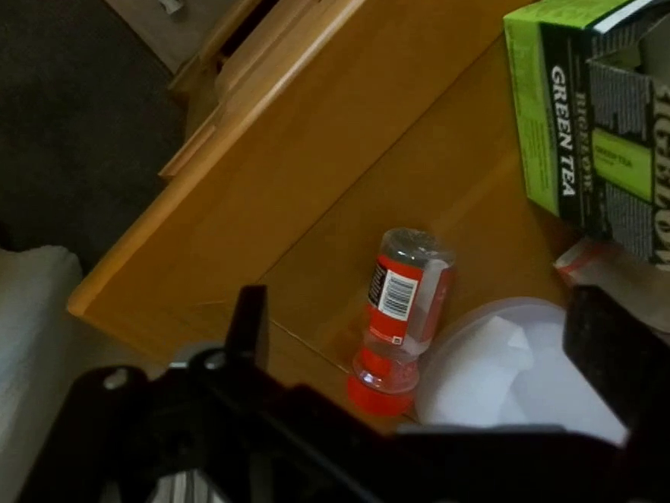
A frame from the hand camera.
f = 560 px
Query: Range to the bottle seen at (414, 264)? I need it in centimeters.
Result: 36.3
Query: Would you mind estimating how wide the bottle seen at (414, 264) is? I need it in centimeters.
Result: 4.7
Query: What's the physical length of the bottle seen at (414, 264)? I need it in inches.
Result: 5.6
